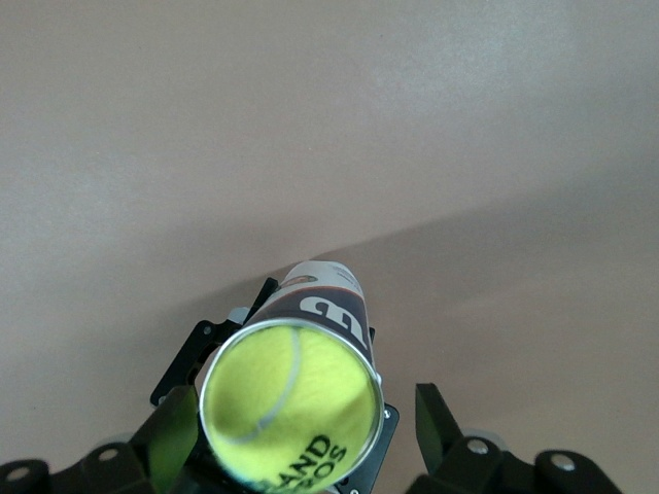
The distance between the lens and the can at <309, 359> is 149 millimeters.
The real-world distance between the spot at <637, 36> and the can at <309, 359> is approximately 374 millimeters.
The actual distance between the spot at <308, 242> and the spot at <288, 361> is close to 215 millimeters.
